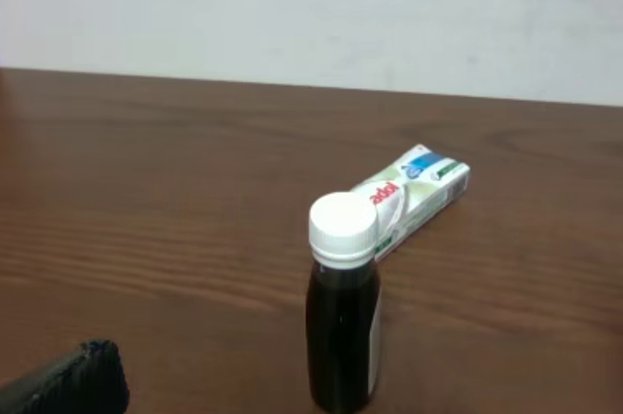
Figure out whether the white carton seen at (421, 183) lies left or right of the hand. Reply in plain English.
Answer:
With the gripper as reference, the white carton sits to the right.
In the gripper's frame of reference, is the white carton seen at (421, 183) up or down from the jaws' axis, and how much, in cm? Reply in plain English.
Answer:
The TCP, moving up or down in the gripper's frame to center on the white carton seen at (421, 183), needs to go 11.2cm down.
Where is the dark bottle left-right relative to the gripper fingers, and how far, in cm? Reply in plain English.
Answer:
The side-to-side move that centers the gripper on the dark bottle is 0.8cm left.
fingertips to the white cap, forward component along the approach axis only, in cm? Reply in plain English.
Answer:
The forward offset of the white cap from the gripper's fingertips along the approach axis is 13.0cm.
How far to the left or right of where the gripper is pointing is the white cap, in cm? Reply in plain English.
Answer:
The sideways correction needed to align the end effector with the white cap is 1.0cm left.
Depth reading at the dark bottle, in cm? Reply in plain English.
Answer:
Measured from the camera, the dark bottle is 23.4cm away.
